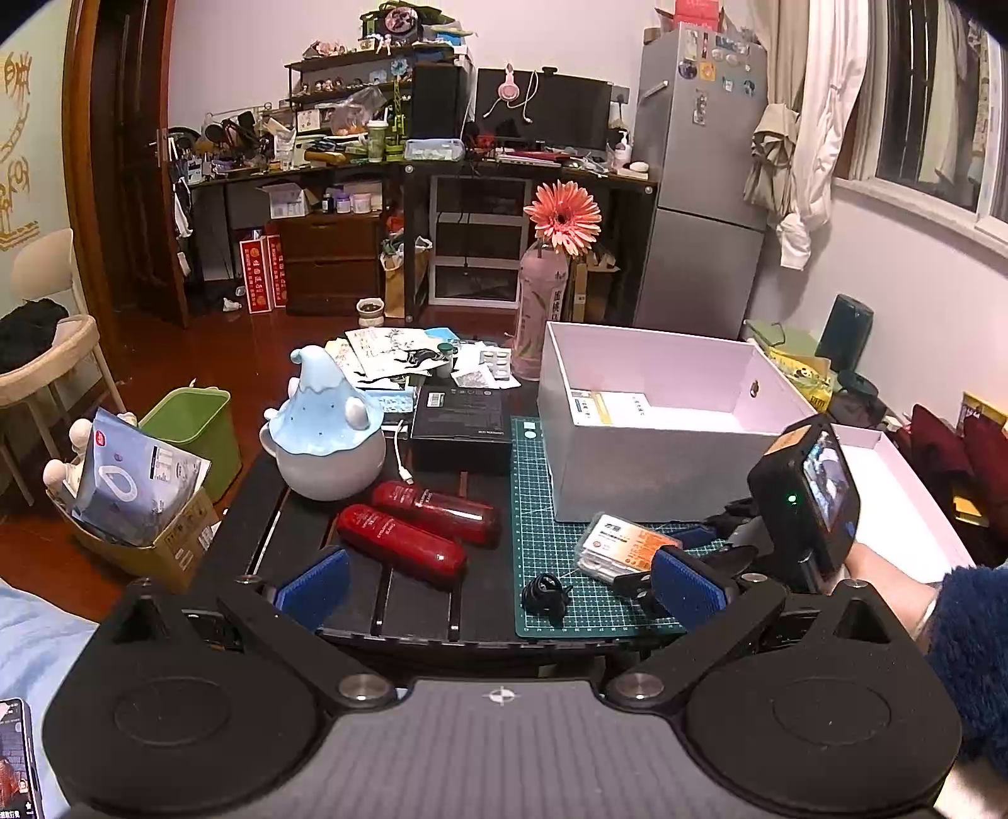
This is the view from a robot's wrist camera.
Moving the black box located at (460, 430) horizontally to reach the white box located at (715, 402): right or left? Right.
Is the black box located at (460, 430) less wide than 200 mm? Yes.
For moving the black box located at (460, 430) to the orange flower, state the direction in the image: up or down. Up.
